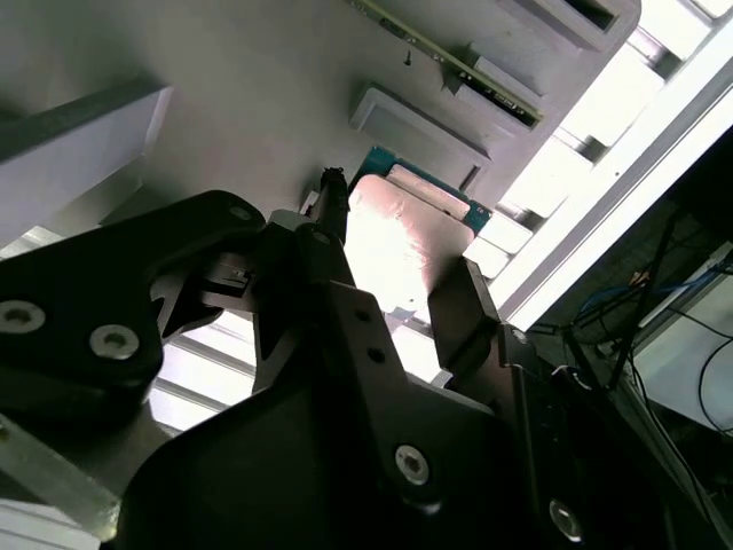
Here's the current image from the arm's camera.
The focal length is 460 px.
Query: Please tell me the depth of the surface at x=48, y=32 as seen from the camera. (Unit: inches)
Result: 6.7 inches or so.
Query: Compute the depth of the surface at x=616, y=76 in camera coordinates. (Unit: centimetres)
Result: The camera is 17.9 centimetres from the surface at x=616, y=76.
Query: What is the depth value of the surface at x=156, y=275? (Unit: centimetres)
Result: Depth: 8.4 centimetres.
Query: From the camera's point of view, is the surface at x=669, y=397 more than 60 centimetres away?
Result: Yes
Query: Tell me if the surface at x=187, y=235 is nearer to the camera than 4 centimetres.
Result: No
